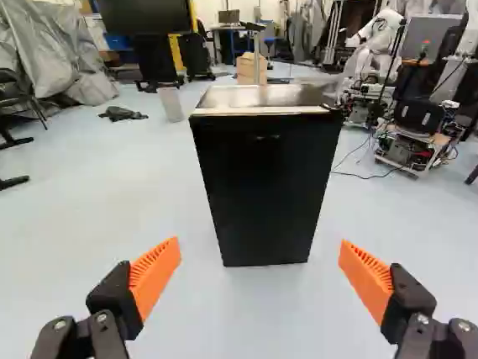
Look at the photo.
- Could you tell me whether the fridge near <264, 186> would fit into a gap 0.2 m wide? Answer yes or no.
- no
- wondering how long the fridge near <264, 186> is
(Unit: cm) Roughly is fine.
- around 84 cm
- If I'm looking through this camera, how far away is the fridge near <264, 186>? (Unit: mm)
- around 742 mm
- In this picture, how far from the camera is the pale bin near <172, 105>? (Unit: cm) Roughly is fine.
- around 262 cm
